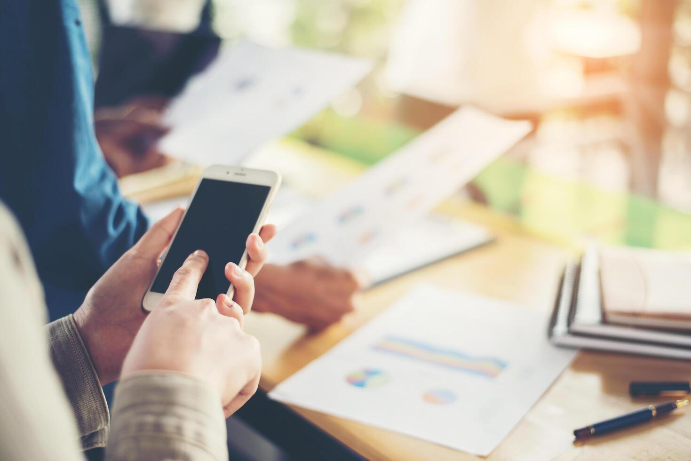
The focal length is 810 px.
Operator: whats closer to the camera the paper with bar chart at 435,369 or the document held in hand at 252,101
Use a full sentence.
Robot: Weighing the paper with bar chart at 435,369 against the document held in hand at 252,101 for camera distance, the nearer is the paper with bar chart.
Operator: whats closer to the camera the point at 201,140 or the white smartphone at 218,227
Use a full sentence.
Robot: Weighing the point at 201,140 against the white smartphone at 218,227 for camera distance, the nearer is the white smartphone at 218,227.
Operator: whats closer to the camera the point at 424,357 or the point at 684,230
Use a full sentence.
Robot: Weighing the point at 424,357 against the point at 684,230 for camera distance, the nearer is the point at 424,357.
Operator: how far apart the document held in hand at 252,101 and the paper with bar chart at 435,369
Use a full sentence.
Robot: The direct distance between the document held in hand at 252,101 and the paper with bar chart at 435,369 works out to 40.7 centimetres.
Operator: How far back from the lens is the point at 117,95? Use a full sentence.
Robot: The point at 117,95 sits 123.2 centimetres from the camera.
